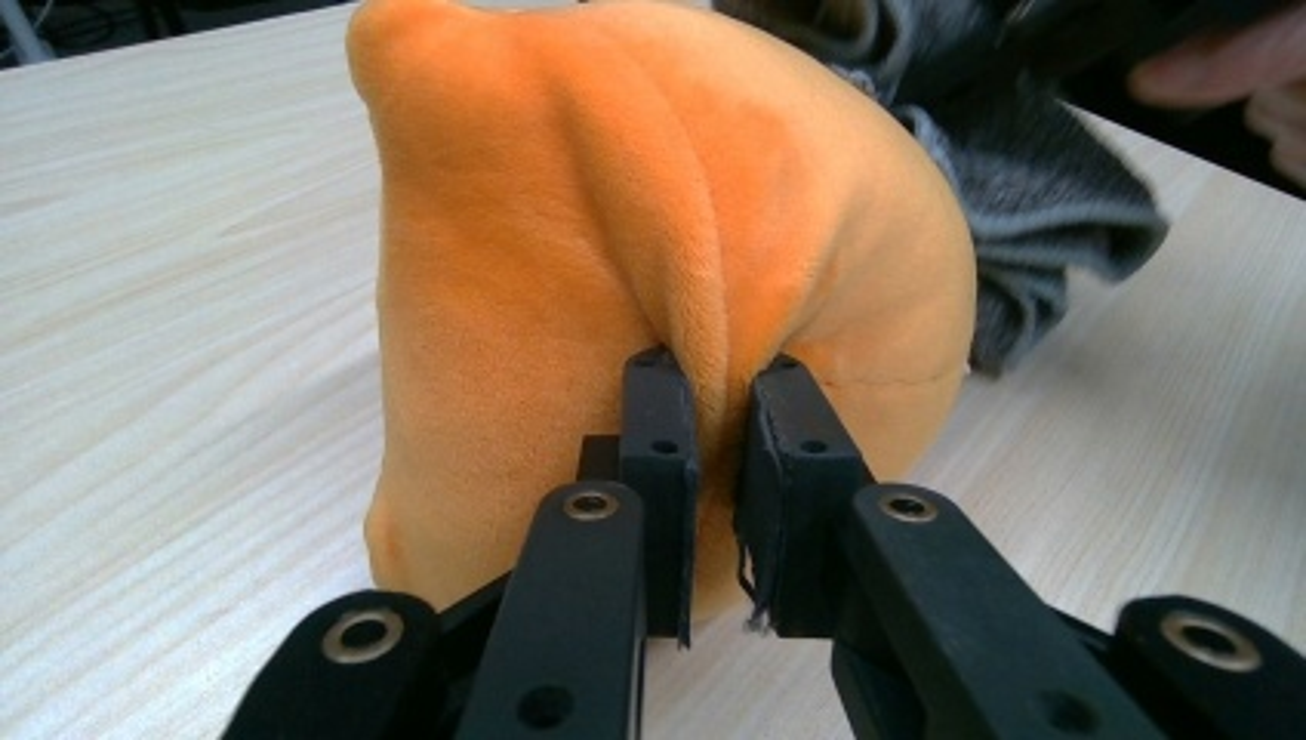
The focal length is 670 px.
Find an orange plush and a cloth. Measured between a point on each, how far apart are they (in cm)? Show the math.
Orange plush: pixel (654, 189), depth ≈ 9.4 cm
Cloth: pixel (1058, 208), depth ≈ 18.8 cm
Difference in the image plane ≈ 11.6 cm
Depth difference = 18.8 - 9.4 = 9.4 cm
Straight-line distance = √(difference in the image plane² + depth difference²) = √(11.6² + 9.4²) = 14.9 cm
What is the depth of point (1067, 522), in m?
0.20
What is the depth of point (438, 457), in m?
0.12
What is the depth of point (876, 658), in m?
0.07
